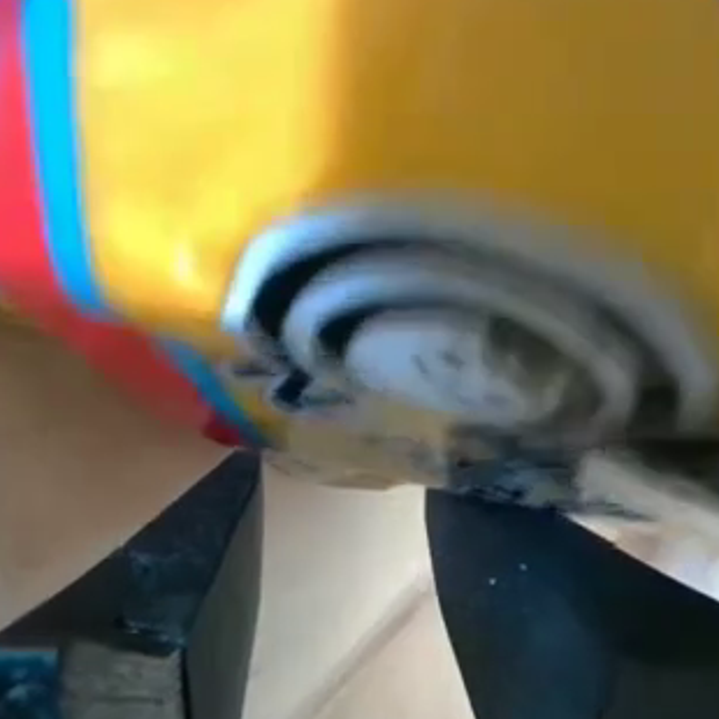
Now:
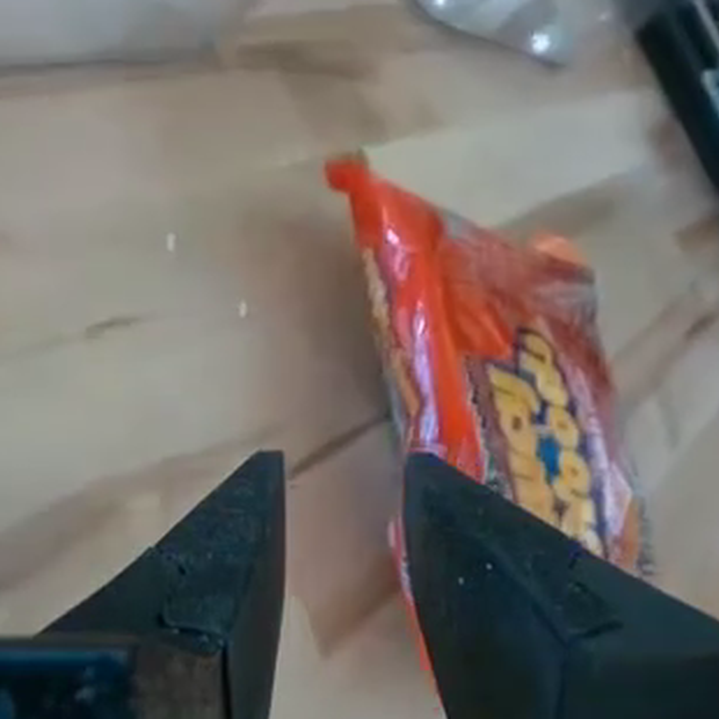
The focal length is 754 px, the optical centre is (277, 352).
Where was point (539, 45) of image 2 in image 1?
out of view
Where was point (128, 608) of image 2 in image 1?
on the gripper
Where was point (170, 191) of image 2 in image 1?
out of view
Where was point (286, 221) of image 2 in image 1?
out of view
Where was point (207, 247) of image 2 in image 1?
out of view
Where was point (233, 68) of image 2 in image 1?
out of view
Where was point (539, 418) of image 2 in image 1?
out of view
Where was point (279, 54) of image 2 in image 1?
out of view
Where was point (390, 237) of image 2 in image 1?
out of view
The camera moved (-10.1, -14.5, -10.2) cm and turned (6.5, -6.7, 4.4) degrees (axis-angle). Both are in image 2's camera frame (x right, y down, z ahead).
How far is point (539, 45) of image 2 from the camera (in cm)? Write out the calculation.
Match in image 1: out of view, so can't triangulate
Depth by eye ≈ 38.7 cm
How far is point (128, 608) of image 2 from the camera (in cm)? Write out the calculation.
Match in image 1: it moves with the camera, so can't triangulate
Depth by eye ≈ 6.3 cm
